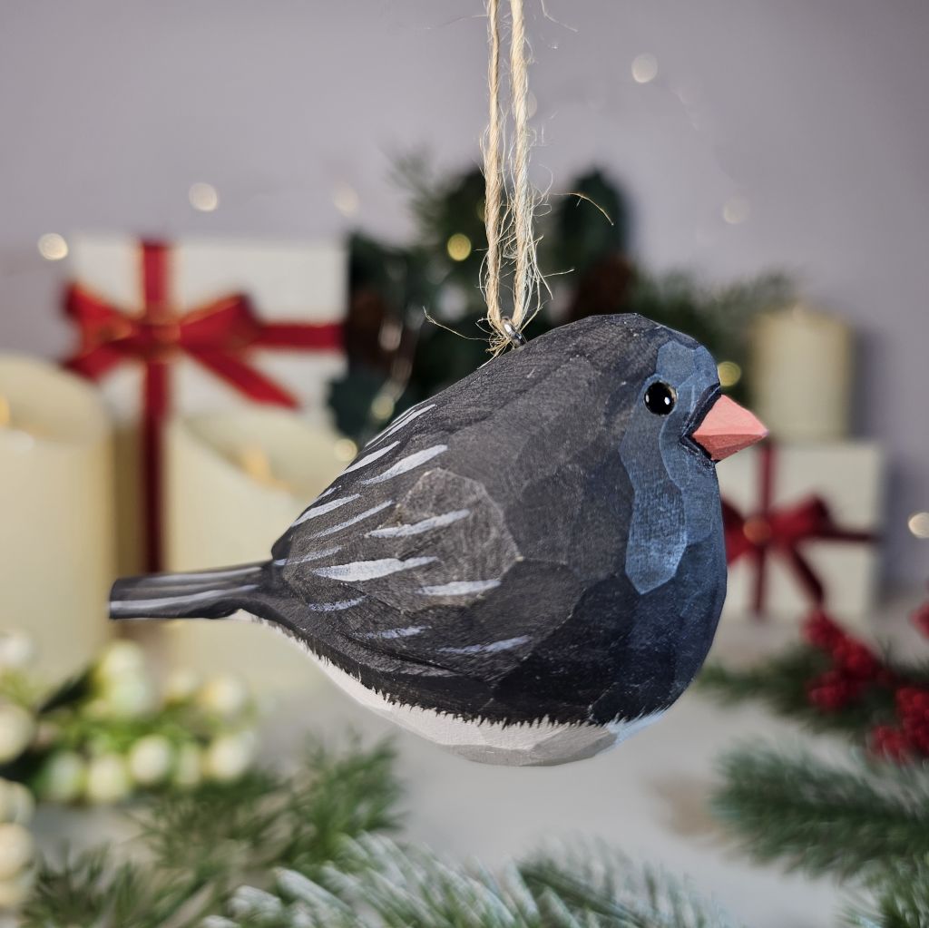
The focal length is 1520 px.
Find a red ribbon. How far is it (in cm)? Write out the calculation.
Position in the image: (176, 339)
Opposite edges: (73, 370), (340, 325)
Size in pixels = sqrt((340 - 73)**2 + (370 - 325)**2) = 271 px
Actual size ~ 14.2 cm
Depth = focal length * actual size / size in pixels = 1520 * 14.2 / 271 = 79.6 cm
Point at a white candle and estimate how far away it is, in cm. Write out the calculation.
Position in the image: (240, 524)
Opposite edges: (229, 669), (252, 407)
Size in pixels = sqrt((252 - 229)**2 + (669 - 407)**2) = 263 px
Actual size ~ 12.5 cm
Depth = focal length * actual size / size in pixels = 1520 * 12.5 / 263 = 72.2 cm
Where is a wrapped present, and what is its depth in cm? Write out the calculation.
Position in the image: (199, 345)
Opposite edges: (118, 423), (330, 244)
Size in pixels = sqrt((330 - 118)**2 + (423 - 244)**2) = 277 px
Actual size ~ 14.5 cm
Depth = focal length * actual size / size in pixels = 1520 * 14.5 / 277 = 79.6 cm
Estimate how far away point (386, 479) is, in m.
0.447
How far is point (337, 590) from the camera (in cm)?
44.8
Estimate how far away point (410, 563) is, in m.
0.437
